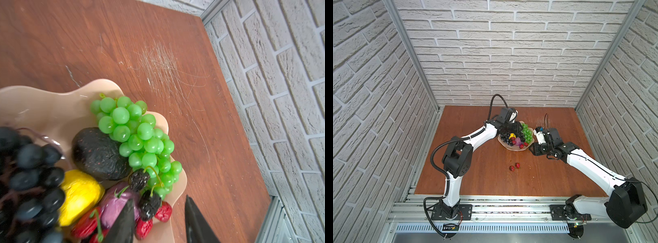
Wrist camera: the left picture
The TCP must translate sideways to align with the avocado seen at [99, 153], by 7.2 cm left.
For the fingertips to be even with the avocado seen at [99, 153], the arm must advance 7.3 cm.
